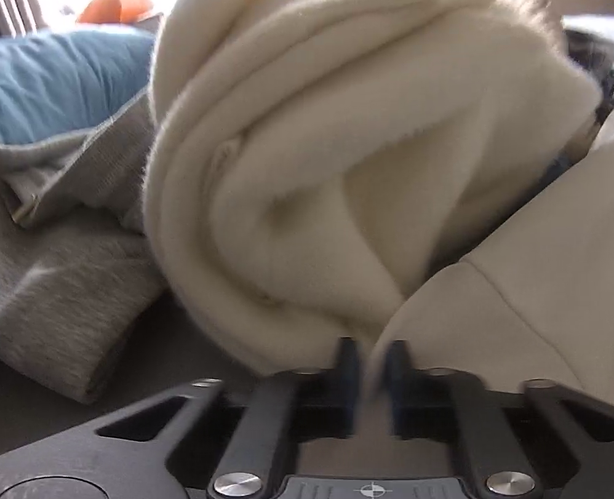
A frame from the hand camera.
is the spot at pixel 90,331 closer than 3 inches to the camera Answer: nope
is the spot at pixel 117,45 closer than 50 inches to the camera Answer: yep
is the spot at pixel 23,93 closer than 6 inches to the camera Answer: nope
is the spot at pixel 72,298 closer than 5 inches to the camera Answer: nope
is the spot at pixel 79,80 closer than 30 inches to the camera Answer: yep
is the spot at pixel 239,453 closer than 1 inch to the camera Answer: nope
